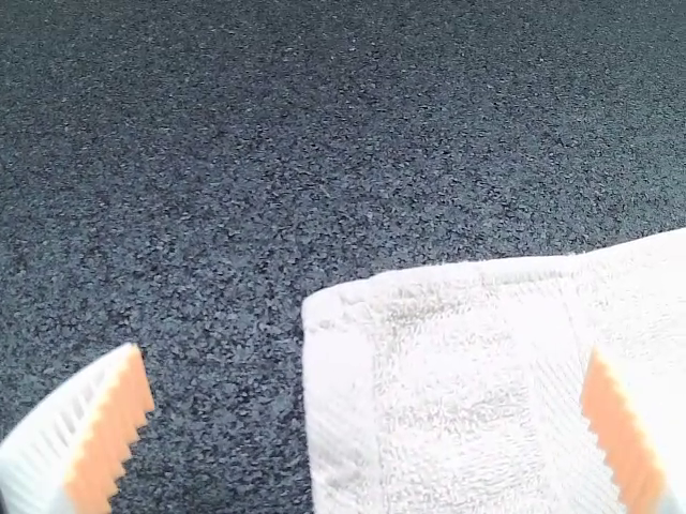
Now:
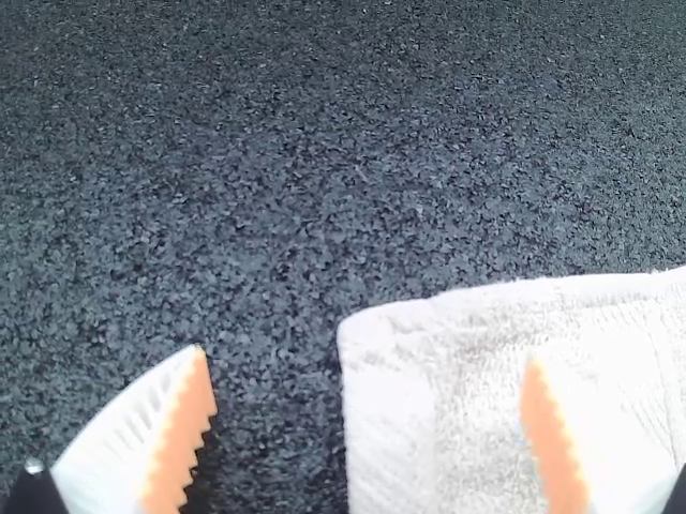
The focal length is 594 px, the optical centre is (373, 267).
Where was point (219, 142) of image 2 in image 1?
[215, 172]
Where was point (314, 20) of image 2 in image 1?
[290, 69]
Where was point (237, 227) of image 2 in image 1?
[229, 235]
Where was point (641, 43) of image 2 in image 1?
[580, 61]
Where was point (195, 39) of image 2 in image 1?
[195, 89]
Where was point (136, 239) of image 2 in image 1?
[153, 247]
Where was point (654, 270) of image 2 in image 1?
[572, 253]
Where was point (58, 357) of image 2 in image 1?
[93, 335]
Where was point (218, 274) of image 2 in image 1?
[214, 270]
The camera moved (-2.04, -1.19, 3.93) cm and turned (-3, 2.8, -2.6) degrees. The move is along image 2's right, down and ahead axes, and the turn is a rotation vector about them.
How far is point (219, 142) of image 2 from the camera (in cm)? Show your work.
Same point in image 1: (215, 172)
Lens distortion: too large to triangulate
Estimated depth: about 14.3 cm
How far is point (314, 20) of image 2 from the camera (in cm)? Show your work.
Same point in image 1: (290, 69)
Lens distortion: too large to triangulate
Estimated depth: about 17.0 cm
